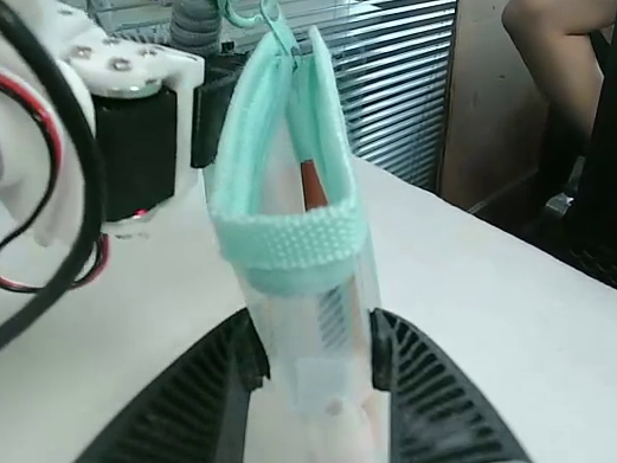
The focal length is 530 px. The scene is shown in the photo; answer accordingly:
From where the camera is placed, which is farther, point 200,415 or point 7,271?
point 7,271

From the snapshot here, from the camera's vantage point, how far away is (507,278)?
33.3 cm

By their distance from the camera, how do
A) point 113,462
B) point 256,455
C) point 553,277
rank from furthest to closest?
1. point 553,277
2. point 256,455
3. point 113,462

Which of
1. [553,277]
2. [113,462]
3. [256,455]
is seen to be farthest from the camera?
[553,277]

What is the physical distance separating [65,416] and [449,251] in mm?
239

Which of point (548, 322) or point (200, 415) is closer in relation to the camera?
point (200, 415)

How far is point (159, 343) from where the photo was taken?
11.34 inches

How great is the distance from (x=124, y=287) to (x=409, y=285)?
0.554ft

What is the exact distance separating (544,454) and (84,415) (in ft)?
0.721

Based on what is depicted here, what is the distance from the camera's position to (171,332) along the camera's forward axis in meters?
0.294

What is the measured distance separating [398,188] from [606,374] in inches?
7.24

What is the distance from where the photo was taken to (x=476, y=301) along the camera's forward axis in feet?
1.045

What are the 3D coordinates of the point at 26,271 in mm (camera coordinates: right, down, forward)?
(-165, 24, 321)

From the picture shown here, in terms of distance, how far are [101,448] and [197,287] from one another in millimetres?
230

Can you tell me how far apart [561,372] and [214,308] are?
0.640ft

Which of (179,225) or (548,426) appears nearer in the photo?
(548,426)

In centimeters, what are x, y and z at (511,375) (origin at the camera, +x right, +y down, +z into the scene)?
(10.9, 7.8, 28.1)

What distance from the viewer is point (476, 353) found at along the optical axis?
0.291m

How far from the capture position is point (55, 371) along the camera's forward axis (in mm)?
273

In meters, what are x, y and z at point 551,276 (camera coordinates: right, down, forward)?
(0.155, 0.029, 0.336)

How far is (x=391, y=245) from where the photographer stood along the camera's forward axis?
35.1 cm

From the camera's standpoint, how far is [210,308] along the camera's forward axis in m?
0.307

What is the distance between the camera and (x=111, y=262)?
0.330 m
